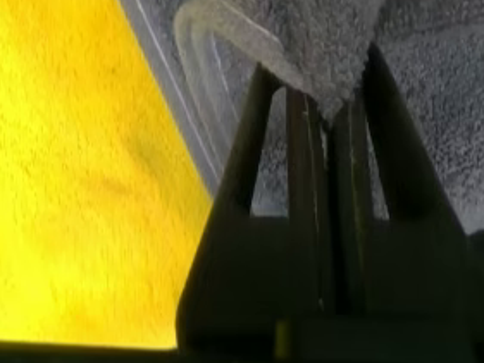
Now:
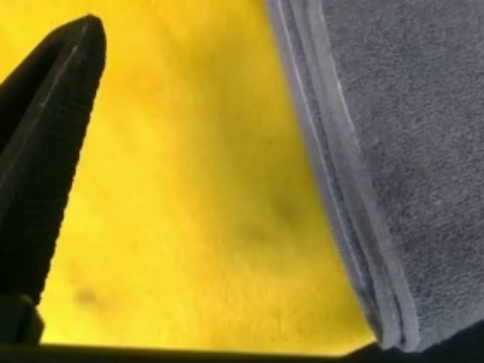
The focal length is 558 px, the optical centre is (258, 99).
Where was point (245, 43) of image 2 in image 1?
out of view
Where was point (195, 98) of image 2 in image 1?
[7, 22]
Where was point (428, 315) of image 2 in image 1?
moved
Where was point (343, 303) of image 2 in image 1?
hidden
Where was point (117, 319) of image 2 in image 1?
out of view
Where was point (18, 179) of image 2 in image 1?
on the gripper
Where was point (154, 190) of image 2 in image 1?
out of view
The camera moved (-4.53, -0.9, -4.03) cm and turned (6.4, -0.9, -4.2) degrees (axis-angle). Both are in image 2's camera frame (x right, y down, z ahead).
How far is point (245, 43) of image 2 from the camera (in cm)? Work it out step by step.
Match in image 1: out of view, so can't triangulate
Depth by eye ≈ 20.2 cm
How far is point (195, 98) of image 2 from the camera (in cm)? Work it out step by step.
Match in image 1: (7, 22)
Lens distortion: small
Without the rotation = (7, 22) rotated by (-6.4, 0.9, 4.2) degrees = (24, 68)
Disparity in x = 24 − 195 = -171 px
Pixels from centre = 24 − 258 = -234 px
Depth = (focal length × move right − pixels from centre × move ahead) / disparity = (558 × (-4.53) − (-234) × (-4.03)) / (-171) = (-2527.74 − 943.02) / (-171) = -3470.76 / (-171) = 20.3 cm
